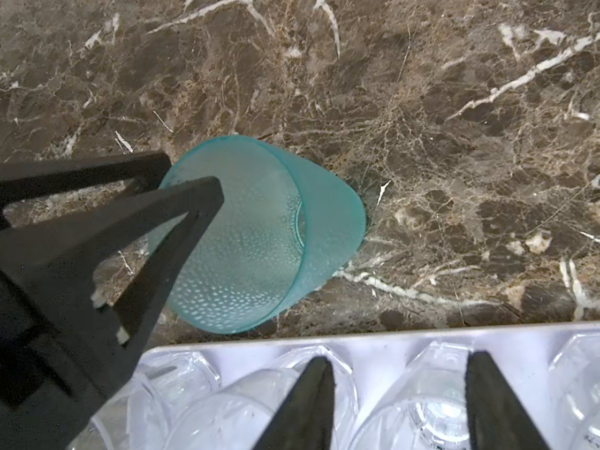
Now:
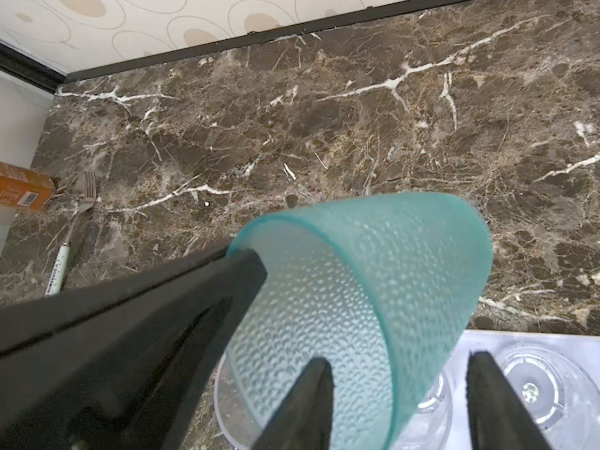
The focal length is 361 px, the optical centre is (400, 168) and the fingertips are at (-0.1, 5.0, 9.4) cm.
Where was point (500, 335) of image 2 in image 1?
[409, 335]
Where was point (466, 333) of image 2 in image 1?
[367, 338]
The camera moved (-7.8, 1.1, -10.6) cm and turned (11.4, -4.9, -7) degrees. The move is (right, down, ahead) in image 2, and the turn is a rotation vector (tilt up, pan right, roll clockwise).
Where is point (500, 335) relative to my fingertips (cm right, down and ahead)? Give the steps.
Same point in image 1: (409, 335)
Lens distortion: small
Corrected for the turn = (409, 335) rotated by (-11.4, 4.9, 7) degrees = (415, 435)
Disparity in y = 435 − 335 = 100 px
Pixels from centre = 435 − 168 = 267 px
Depth = (focal length × move down − pixels from centre × move ahead) ÷ disparity = (361 × 1.1 − 267 × (-10.6)) ÷ 100 = (397.1 − (-2830.2)) ÷ 100 = 3227.3 ÷ 100 = 32.3 cm
Right of the camera ≈ 9.0 cm
Down from the camera ≈ 14.0 cm
Offset = (right, down, depth) − fingertips = (9.0, 14.0, 32.3) − (-0.1, 5.0, 9.4) = (9.1, 9.0, 22.9) cm
Between the fingers? no
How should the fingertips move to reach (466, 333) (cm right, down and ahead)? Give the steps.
Same point in image 1: (367, 338)
Lens distortion: small
Corrected for the turn = (367, 338) rotated by (-11.4, 4.9, 7) degrees = (368, 430)
Disparity in x = 368 − 466 = -98 px
Pixels from centre = 368 − 400 = -32 px
Depth = (focal length × move right − pixels from centre × move ahead) ÷ disparity = (361 × (-7.8) − (-32) × (-10.6)) ÷ (-98) = (-2815.8 − 339.2) ÷ (-98) = -3155 ÷ (-98) = 32.2 cm
Right of the camera ≈ 5.9 cm
Down from the camera ≈ 13.8 cm
Offset = (right, down, depth) − fingertips = (5.9, 13.8, 32.2) − (-0.1, 5.0, 9.4) = (6.0, 8.8, 22.8) cm
Between the fingers? no
